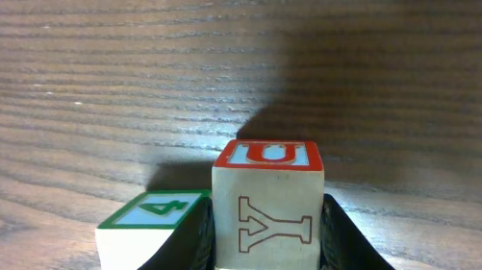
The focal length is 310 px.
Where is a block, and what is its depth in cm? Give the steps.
Pixel: (267, 175)
Endpoints: (214, 205), (321, 208)
Apparent span = √((321 − 214)² + (208 − 205)²) = 107 px
Actual span ≈ 3.0 cm
Depth = focal length × actual span ÷ apparent span = 310 × 3.0 ÷ 107 = 8.7 cm
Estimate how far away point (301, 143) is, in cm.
10.4
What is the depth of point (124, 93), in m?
0.120
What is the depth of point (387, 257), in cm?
11.0
